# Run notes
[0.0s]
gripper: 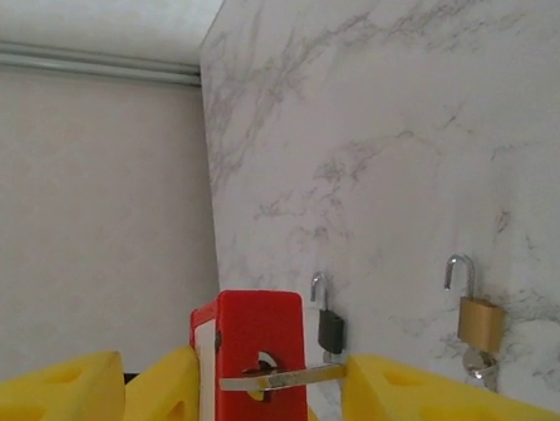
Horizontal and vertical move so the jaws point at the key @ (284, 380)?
Right 0.4 inches, then down 0.3 inches
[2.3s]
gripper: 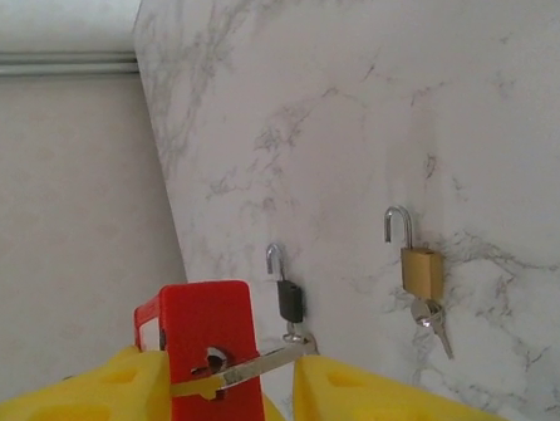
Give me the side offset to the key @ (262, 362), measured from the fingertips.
Right 0.2 inches
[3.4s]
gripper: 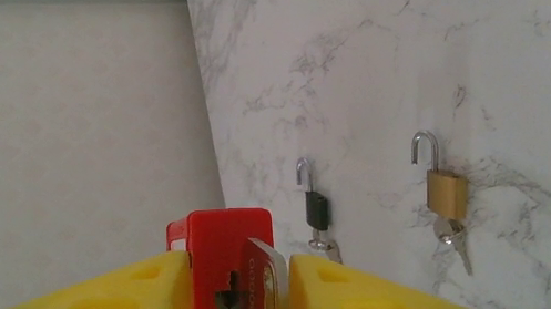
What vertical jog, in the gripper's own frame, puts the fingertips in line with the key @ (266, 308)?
Down 0.2 inches
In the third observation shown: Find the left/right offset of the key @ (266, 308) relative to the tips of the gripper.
Right 0.2 inches
